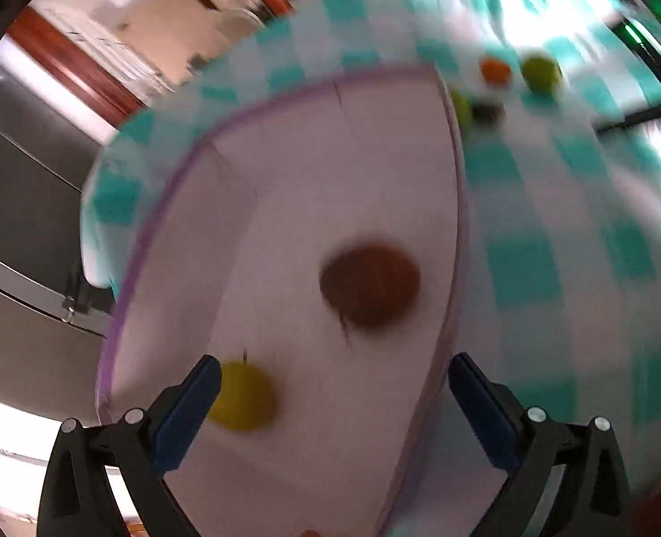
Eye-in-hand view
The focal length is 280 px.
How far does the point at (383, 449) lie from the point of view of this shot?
160 mm
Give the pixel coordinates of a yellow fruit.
(245, 398)
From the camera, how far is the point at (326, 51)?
305 mm
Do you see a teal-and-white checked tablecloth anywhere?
yes
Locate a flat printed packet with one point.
not in this picture
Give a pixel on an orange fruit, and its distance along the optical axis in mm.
(495, 70), 236 mm
